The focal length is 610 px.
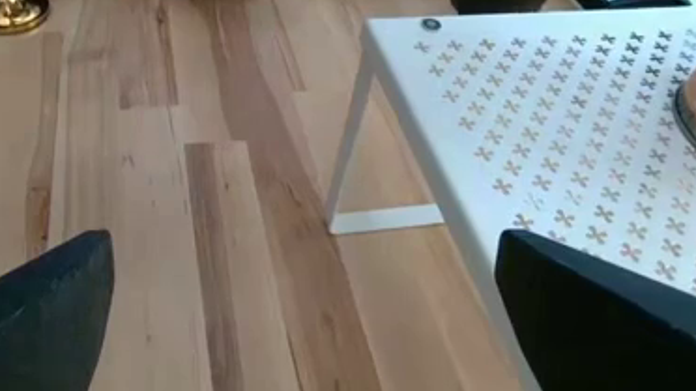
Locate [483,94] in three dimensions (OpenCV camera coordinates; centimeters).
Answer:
(5.5, -4.2, 25.9)

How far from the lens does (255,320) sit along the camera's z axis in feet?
1.12

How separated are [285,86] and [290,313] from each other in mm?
195

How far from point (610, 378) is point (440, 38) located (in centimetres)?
21.6

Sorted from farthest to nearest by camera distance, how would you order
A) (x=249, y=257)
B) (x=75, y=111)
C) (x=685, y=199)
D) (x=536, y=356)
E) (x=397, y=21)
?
1. (x=75, y=111)
2. (x=249, y=257)
3. (x=397, y=21)
4. (x=685, y=199)
5. (x=536, y=356)

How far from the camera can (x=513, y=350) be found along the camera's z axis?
193mm

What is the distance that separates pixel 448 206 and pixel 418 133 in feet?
0.11

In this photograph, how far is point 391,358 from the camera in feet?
1.13

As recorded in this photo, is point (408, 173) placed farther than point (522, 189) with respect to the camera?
Yes

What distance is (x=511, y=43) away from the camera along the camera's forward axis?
0.937 feet

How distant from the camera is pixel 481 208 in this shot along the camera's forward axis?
218mm

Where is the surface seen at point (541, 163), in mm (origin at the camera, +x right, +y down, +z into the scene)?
(71, -12, 238)

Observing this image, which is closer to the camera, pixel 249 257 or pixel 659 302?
pixel 659 302

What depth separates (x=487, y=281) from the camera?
20.6 cm

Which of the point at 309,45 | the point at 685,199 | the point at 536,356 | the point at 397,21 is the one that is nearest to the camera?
the point at 536,356

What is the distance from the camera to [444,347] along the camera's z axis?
356 millimetres

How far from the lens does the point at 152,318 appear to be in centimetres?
33.1

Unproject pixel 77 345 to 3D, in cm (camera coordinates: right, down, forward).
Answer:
(-4.0, 2.2, 8.7)

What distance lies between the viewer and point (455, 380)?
13.61 inches

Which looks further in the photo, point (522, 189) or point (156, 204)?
point (156, 204)

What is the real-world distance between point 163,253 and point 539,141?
0.730 ft

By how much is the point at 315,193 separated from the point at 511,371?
157mm

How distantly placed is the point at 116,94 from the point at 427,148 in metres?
0.29
